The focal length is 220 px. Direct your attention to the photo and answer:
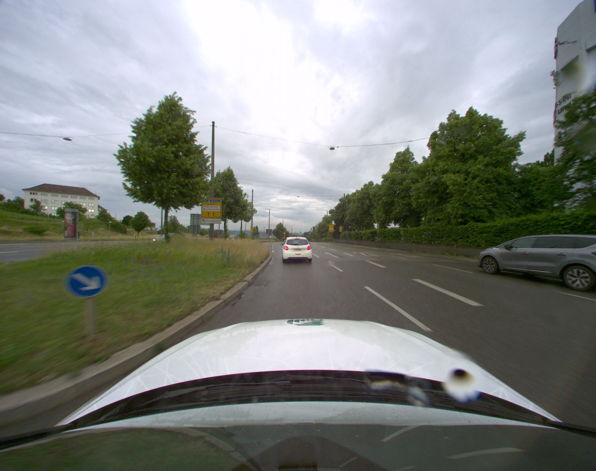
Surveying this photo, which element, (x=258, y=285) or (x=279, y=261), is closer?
(x=258, y=285)

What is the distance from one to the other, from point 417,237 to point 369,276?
56.1 feet

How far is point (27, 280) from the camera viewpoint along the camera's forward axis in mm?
5929

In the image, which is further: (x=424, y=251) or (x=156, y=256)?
(x=424, y=251)

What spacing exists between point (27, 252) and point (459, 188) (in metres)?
30.2

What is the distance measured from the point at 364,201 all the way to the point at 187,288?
35793mm

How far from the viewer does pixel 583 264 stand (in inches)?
248

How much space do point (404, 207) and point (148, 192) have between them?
2538 centimetres

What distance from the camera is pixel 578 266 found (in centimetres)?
643

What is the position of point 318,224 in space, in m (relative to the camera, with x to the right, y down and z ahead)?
(5.87, -3.41, 78.45)

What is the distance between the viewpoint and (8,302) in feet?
14.3

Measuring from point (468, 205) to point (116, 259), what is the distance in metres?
22.8

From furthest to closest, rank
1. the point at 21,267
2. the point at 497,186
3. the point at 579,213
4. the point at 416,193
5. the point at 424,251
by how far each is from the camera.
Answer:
the point at 416,193 → the point at 424,251 → the point at 497,186 → the point at 579,213 → the point at 21,267

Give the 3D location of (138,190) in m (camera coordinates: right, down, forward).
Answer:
(-9.31, -2.42, 12.70)

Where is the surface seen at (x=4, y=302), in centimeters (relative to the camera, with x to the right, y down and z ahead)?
(-578, 131, 433)

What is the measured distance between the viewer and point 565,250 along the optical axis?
6815 millimetres

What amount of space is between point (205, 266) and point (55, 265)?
5.19 meters

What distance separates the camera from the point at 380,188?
30.1 metres

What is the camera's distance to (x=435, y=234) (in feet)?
67.6

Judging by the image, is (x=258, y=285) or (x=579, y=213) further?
(x=579, y=213)

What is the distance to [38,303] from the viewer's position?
3.97 m

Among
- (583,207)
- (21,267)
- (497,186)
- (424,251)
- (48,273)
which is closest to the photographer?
(48,273)

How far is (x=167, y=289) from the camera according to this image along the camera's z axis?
5.49 metres
